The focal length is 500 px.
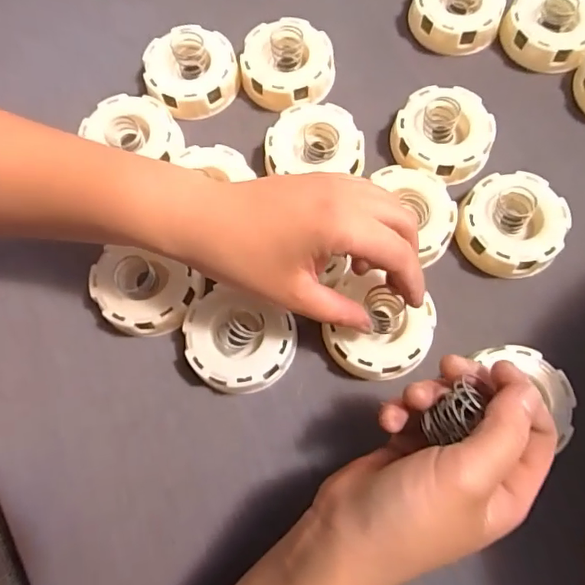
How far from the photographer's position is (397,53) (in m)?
0.38

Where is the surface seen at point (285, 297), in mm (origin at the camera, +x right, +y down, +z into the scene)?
(-4, 3, 251)

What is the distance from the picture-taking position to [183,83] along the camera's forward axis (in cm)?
35.8

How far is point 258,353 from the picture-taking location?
292 mm

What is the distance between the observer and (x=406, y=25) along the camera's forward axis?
0.39 metres

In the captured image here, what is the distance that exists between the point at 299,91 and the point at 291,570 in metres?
0.30

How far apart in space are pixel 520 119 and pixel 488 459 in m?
0.27

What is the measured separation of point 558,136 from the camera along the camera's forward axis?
351 millimetres

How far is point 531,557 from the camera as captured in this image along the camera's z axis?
0.28 m

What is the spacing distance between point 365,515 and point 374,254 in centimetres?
11.6

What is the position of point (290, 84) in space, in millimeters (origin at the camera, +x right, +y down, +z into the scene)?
(-1, -144, 351)

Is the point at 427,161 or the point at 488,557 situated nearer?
the point at 488,557

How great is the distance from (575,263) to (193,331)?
0.25 metres

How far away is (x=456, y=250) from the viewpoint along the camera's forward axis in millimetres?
327

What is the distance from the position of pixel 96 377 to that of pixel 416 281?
20.4 cm

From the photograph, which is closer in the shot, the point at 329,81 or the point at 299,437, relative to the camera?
the point at 299,437

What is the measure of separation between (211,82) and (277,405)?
226 mm

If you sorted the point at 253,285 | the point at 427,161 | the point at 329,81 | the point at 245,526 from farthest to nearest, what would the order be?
the point at 329,81
the point at 427,161
the point at 245,526
the point at 253,285

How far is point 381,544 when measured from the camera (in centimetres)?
18.3

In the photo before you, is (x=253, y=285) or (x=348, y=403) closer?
(x=253, y=285)

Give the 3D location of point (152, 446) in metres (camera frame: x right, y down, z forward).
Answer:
(-0.082, 0.090, 0.295)

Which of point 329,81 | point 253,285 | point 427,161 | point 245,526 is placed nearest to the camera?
point 253,285

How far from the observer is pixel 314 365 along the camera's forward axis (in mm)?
309
